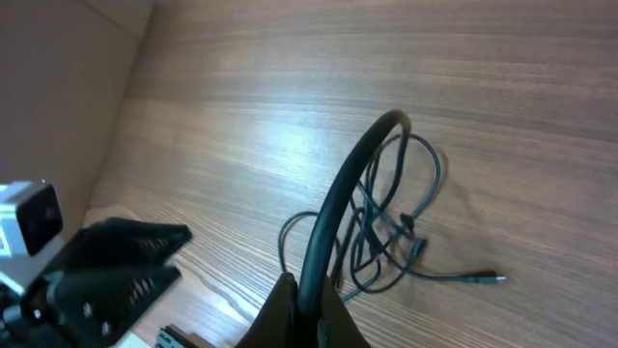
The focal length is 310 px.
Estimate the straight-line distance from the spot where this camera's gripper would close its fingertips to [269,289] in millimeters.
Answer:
483

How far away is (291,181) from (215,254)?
0.212 metres

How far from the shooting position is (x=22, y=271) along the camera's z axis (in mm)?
221

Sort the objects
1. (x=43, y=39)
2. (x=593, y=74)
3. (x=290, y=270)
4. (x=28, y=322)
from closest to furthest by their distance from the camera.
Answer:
(x=28, y=322) < (x=593, y=74) < (x=290, y=270) < (x=43, y=39)

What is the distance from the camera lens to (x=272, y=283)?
1.781 feet

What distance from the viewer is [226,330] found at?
0.568 metres

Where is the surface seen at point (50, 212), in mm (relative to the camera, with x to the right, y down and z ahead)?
(-196, 30, 238)

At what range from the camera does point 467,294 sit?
1.352 ft

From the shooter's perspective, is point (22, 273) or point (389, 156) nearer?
point (22, 273)

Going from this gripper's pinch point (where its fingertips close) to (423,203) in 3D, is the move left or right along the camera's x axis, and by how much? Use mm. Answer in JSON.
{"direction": "right", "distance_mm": 172}

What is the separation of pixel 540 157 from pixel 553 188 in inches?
1.71

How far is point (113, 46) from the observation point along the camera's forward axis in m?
0.796

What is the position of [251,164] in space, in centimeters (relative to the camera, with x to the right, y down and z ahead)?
(-10.5, -1.6, 60.9)

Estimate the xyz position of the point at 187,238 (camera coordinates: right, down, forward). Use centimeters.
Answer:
(-10.5, 5.8, 27.8)

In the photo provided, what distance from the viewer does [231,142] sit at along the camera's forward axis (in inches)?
25.30

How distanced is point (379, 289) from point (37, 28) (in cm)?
85.8

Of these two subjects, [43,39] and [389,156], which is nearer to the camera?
[389,156]

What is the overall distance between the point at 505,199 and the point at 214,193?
50.3 cm

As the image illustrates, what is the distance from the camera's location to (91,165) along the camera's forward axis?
81.2 cm

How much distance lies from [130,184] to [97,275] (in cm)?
61.7

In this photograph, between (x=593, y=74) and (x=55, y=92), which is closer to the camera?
(x=593, y=74)

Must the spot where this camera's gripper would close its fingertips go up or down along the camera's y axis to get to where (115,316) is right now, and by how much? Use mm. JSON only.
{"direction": "down", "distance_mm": 70}

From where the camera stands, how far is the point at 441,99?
0.473 m

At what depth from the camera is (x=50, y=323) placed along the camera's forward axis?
0.710ft

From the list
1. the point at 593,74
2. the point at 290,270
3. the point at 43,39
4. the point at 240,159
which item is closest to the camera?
the point at 593,74

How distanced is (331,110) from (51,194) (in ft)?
1.364

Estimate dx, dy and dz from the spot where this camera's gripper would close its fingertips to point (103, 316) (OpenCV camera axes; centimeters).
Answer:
(-14.5, 6.8, 12.8)
